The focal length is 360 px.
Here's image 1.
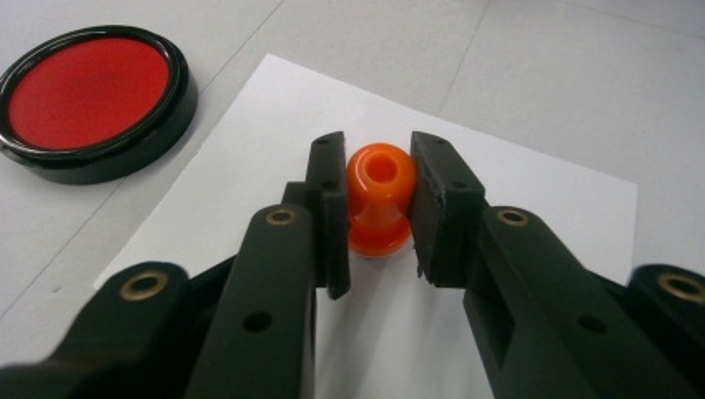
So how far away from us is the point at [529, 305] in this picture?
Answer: 0.05 m
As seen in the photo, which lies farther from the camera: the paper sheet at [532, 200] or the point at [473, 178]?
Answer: The paper sheet at [532, 200]
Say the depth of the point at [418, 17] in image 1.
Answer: 0.17 m
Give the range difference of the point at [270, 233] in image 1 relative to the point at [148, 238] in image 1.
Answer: -0.05 m
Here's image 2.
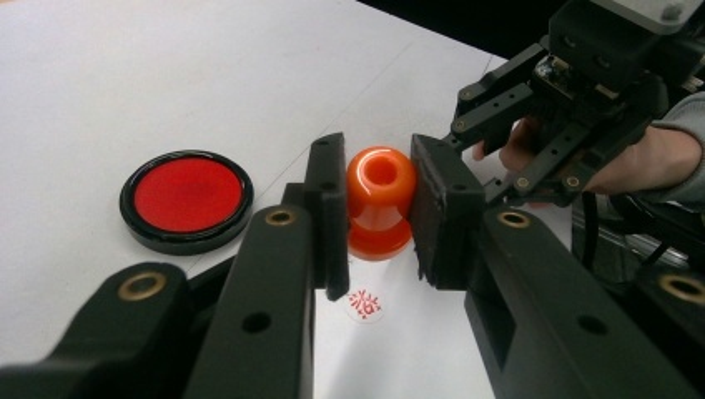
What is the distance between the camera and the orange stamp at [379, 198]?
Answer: 0.09 m
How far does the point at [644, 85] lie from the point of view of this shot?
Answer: 0.17 m
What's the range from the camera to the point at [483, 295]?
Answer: 0.08 m
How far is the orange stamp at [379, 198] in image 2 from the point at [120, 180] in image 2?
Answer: 0.18 m
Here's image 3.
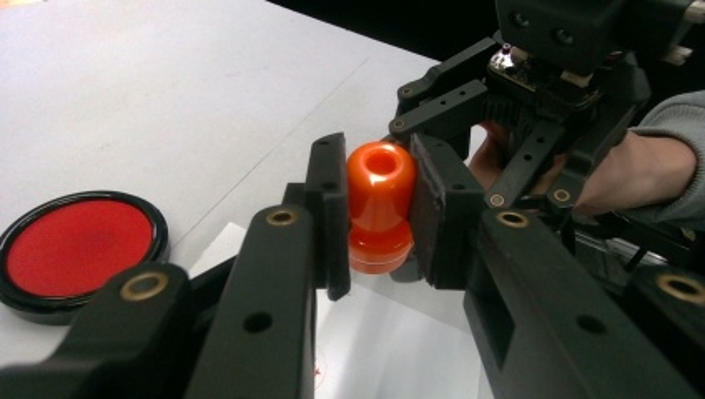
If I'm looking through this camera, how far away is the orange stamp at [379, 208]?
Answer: 0.10 m
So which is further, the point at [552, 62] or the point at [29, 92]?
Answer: The point at [29, 92]
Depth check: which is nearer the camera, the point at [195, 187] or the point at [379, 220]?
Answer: The point at [379, 220]
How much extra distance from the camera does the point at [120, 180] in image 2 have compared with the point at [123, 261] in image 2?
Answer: 0.03 m
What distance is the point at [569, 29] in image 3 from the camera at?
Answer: 0.13 m
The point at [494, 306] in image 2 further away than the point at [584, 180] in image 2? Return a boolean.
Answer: False
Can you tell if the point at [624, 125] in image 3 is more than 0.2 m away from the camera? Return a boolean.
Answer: False
